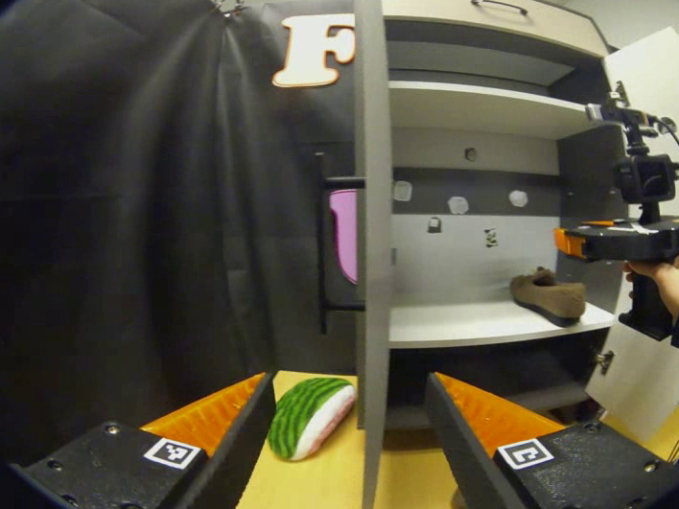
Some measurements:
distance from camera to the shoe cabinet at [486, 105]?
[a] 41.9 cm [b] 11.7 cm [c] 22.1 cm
a

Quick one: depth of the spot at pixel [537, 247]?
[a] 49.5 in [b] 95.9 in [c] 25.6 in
c

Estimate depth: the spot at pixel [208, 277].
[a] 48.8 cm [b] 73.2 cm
b

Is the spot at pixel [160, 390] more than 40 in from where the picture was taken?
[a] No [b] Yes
a

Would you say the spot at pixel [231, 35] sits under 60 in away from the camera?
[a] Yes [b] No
a

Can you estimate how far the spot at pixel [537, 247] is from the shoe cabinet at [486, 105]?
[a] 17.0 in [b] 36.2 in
a

